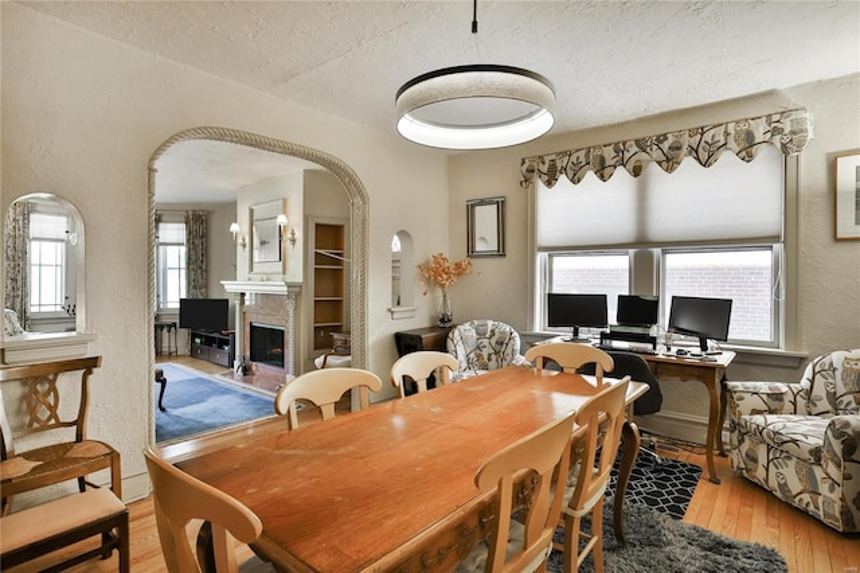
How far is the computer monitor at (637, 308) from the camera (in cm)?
356.2
